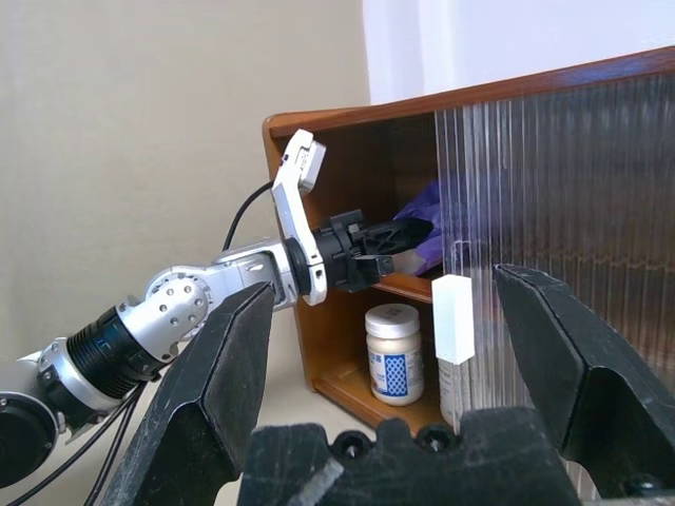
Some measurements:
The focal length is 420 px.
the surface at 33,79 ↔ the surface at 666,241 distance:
79cm
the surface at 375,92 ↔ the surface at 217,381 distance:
93cm
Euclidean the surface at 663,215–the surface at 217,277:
26cm
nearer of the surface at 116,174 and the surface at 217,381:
The surface at 217,381
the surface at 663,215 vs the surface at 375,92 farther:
The surface at 375,92
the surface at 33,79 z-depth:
62cm
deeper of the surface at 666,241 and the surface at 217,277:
The surface at 217,277
